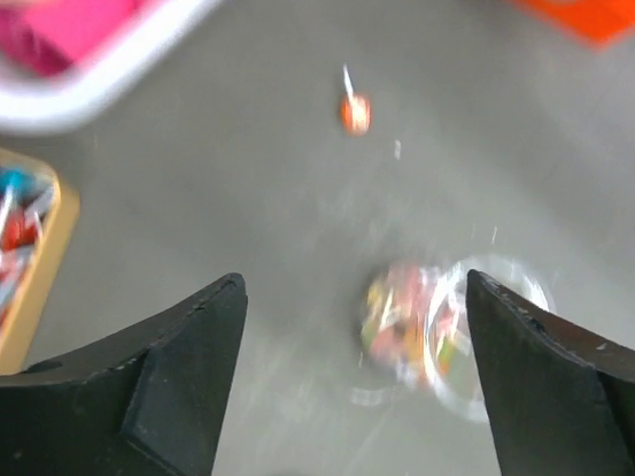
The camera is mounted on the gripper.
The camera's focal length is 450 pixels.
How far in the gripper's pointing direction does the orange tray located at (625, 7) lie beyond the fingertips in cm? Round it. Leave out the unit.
31
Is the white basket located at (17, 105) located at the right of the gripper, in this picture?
no
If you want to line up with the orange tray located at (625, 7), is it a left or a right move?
right
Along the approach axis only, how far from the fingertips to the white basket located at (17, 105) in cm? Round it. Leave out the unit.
6
